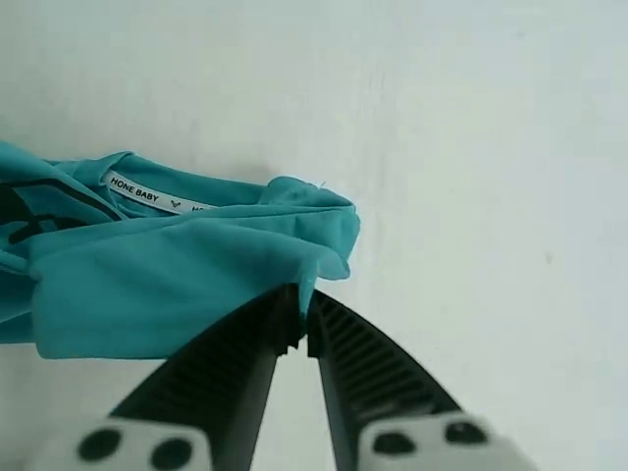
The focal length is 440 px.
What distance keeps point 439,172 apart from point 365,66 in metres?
0.084

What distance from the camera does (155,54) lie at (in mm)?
267

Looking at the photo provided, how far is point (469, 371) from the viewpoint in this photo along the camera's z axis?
0.927 feet

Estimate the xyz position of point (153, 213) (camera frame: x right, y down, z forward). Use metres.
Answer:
(-0.091, -0.012, 0.239)

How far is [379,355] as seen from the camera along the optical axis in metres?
0.101

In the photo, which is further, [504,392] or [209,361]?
[504,392]

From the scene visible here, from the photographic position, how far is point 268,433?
0.258 meters

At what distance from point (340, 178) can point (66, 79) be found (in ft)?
0.559

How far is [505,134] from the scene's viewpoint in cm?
30.2

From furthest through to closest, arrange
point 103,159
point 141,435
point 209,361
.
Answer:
point 103,159 → point 209,361 → point 141,435

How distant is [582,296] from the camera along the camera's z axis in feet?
0.986

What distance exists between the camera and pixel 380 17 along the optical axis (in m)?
0.294

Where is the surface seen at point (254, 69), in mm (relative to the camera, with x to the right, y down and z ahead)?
(-43, -104, 276)

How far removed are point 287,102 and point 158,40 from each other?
0.085 metres

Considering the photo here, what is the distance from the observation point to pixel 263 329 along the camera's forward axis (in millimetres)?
115

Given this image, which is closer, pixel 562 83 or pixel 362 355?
pixel 362 355

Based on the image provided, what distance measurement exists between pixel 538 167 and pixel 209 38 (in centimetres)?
23.1

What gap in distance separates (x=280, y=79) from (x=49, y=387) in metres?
0.222

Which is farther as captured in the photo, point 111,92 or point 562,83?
point 562,83

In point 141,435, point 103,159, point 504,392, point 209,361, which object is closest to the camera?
point 141,435

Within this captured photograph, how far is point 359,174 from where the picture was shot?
0.926 feet

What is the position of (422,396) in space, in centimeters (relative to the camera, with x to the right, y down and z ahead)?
(1.9, 3.1, 8.7)

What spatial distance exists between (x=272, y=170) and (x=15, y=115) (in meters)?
0.148
